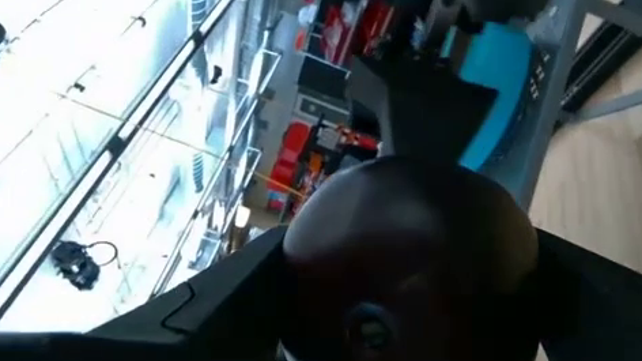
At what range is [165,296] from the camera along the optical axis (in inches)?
2.84

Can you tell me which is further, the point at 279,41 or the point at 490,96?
the point at 279,41

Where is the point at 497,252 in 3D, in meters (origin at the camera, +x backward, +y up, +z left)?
(-0.078, -0.013, -0.032)

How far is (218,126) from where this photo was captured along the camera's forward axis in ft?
16.797

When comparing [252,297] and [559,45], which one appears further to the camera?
[559,45]

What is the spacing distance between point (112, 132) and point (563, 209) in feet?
13.252

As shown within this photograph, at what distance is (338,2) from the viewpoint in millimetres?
4923

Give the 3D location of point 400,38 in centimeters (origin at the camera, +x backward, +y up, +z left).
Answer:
(-18.4, 6.0, -3.4)

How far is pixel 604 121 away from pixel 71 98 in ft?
12.932

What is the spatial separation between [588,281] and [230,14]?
5.209 m

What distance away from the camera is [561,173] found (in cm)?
52.1

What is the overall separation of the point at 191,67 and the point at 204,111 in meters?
0.489

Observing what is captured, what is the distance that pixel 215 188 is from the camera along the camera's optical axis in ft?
16.527

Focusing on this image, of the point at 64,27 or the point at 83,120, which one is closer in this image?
the point at 64,27

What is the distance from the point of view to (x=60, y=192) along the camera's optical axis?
12.104 ft

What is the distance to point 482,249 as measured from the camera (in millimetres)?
77

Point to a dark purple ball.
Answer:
(407,281)

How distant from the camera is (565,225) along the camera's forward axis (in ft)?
1.572
